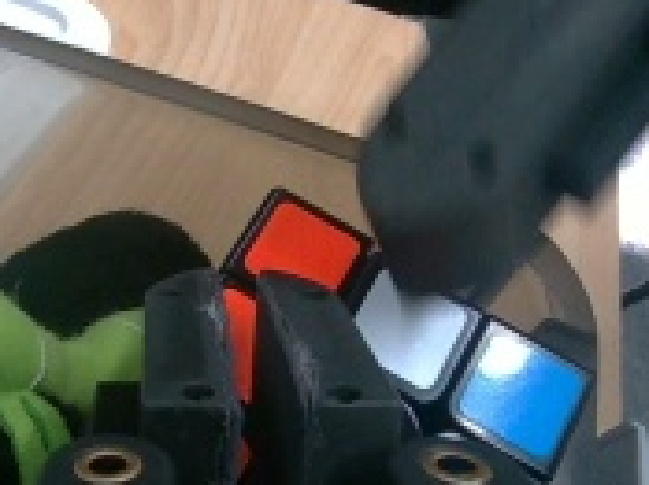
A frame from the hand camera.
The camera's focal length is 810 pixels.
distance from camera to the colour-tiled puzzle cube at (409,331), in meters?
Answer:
The colour-tiled puzzle cube at (409,331) appears at a camera distance of 0.110m.
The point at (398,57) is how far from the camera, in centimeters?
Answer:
Measured from the camera, the point at (398,57) is 45.1cm away.
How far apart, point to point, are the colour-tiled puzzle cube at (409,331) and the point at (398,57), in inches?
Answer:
The actual distance between the colour-tiled puzzle cube at (409,331) and the point at (398,57) is close to 14.1in.
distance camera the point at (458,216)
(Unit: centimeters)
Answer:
The point at (458,216) sits 9.1cm from the camera.
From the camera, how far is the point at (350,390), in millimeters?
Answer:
From the lens, the point at (350,390) is about 81mm away.
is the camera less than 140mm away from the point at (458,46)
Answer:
yes
